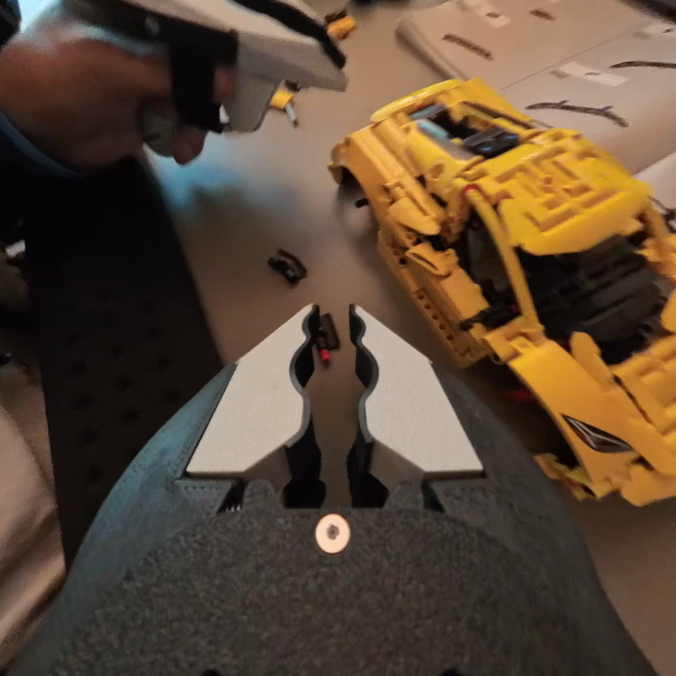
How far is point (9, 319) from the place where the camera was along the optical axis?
0.185m

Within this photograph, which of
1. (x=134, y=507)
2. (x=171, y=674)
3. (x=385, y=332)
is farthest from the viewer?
(x=385, y=332)

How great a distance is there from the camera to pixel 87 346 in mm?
173

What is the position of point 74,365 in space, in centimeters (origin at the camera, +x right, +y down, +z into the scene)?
(-15.7, 1.6, 16.9)

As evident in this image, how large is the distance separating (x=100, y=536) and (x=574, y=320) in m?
0.184

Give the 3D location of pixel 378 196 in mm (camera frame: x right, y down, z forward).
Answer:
(25, -86, 172)

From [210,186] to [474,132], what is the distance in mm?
201

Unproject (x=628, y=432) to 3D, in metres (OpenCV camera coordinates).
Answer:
(0.124, 0.040, 0.121)

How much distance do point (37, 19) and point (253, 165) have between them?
0.424ft

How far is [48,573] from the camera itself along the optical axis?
5.74 inches

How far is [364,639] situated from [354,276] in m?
0.184

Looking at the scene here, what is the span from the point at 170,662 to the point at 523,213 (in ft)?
0.566

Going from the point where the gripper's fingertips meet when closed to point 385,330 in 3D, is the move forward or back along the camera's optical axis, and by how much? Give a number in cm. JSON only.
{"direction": "back", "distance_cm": 3.9}

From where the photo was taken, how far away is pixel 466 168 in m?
0.144

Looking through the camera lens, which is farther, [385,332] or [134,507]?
[385,332]

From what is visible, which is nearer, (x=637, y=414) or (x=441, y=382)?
(x=441, y=382)

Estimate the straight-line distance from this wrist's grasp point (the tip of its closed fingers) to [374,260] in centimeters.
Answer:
7.2

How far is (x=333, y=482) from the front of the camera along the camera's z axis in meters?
0.158

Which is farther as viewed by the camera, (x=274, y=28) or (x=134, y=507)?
(x=274, y=28)

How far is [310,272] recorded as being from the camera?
205 mm

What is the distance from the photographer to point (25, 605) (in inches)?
5.55

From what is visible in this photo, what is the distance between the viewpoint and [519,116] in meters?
0.179

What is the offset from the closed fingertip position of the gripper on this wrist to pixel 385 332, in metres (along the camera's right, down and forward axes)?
(0.019, 0.013, -0.041)

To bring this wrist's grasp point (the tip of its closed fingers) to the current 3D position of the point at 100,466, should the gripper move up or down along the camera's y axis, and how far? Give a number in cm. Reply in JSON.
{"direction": "down", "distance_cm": 8.3}

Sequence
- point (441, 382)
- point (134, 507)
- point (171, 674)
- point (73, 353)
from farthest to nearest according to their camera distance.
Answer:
point (73, 353)
point (441, 382)
point (134, 507)
point (171, 674)

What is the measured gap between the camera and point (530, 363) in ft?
0.416

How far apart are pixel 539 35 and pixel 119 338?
17.38 inches
